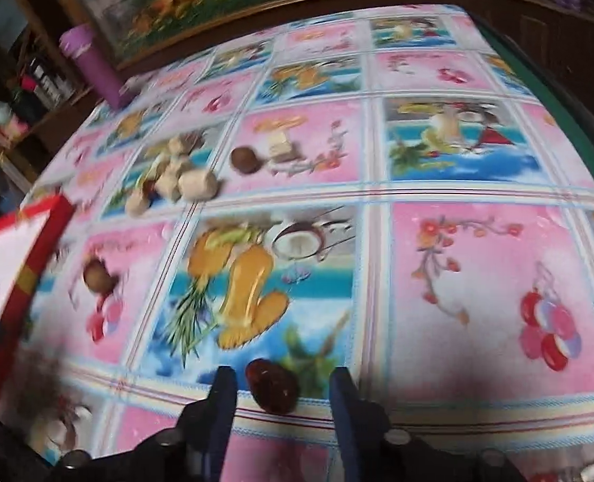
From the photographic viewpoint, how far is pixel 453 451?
0.104m

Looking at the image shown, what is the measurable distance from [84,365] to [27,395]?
3.22 inches

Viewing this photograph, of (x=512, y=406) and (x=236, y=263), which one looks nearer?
(x=512, y=406)

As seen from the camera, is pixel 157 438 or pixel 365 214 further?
pixel 365 214

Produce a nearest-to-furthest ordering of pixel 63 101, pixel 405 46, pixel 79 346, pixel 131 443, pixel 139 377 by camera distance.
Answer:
pixel 131 443 → pixel 139 377 → pixel 79 346 → pixel 405 46 → pixel 63 101

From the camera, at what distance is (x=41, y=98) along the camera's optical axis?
1294 millimetres

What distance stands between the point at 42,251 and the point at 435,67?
491 mm

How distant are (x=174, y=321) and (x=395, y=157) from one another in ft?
0.631

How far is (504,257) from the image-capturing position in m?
0.157

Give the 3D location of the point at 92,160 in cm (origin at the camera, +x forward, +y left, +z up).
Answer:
(42.6, 31.2, 13.8)

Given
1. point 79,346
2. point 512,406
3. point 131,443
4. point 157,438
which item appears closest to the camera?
point 157,438

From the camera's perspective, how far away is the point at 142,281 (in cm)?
21.9

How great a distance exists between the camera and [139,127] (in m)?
0.434

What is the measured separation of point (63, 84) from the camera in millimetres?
1319

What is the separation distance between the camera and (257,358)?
0.475 feet

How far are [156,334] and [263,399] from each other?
0.307 ft

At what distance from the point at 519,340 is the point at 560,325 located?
2.8 centimetres

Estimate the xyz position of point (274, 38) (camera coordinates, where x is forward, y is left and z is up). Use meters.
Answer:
(0.505, 0.035, 0.369)

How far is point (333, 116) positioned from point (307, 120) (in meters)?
0.025

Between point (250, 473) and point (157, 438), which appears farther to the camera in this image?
point (250, 473)

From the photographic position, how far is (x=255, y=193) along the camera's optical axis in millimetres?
245

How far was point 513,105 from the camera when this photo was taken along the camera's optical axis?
246 mm

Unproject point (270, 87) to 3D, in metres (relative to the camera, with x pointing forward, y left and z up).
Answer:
(0.369, 0.030, 0.190)
